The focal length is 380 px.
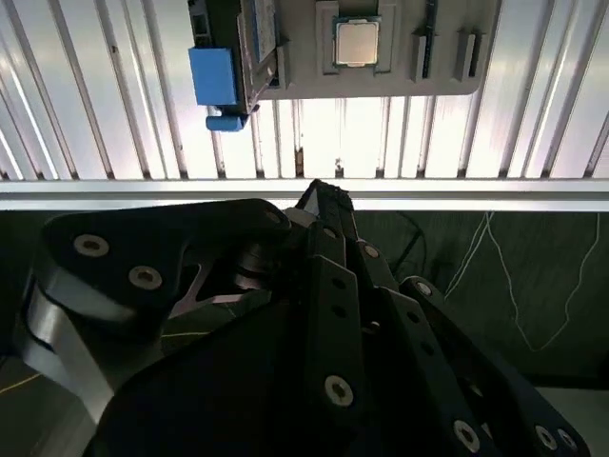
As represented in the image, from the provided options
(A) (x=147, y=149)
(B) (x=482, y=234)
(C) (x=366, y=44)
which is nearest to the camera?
(C) (x=366, y=44)

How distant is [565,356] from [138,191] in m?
1.998

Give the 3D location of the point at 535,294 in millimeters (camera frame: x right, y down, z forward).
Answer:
(944, 275, 1519)

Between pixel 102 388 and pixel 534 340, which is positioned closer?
pixel 102 388

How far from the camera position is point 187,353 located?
0.066 m

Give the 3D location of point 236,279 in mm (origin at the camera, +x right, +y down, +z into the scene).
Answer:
(-19, 15, 106)

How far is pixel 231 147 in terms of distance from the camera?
0.370m

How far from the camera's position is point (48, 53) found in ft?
1.096

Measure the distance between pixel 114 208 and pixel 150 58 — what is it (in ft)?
0.584

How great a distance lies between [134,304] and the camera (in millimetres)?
66

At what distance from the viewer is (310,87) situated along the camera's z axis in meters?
0.328

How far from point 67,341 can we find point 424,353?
7.1 cm

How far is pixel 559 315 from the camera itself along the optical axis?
157.5 cm

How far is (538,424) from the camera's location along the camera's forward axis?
0.263ft

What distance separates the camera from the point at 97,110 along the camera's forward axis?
36.0cm

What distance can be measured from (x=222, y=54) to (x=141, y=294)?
0.468 feet

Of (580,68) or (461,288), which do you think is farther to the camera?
(461,288)

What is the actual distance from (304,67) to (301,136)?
0.068 meters

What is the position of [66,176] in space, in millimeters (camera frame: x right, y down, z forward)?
(-252, -54, 399)

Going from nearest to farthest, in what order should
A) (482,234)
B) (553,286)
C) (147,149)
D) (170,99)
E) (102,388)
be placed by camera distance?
(102,388), (170,99), (147,149), (482,234), (553,286)

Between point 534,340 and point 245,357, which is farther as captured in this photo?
point 534,340

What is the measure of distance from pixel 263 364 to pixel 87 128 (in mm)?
382

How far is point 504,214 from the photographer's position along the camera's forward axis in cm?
133.0
